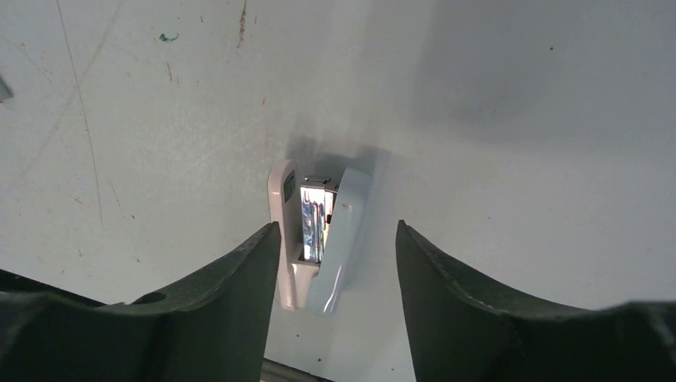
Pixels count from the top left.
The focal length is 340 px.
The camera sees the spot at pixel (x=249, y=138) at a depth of 21 cm.
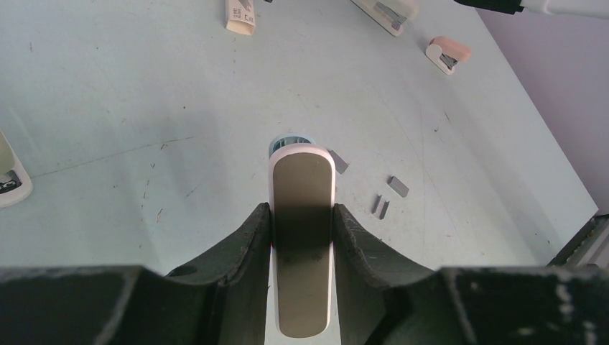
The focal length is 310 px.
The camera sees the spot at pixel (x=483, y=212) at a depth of 44 cm.
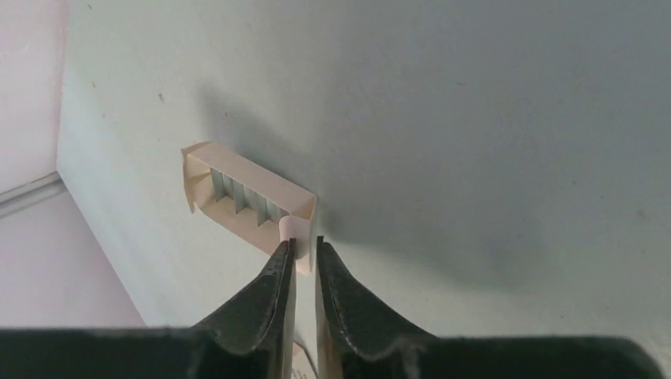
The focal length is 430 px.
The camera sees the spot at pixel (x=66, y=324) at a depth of 63 cm.
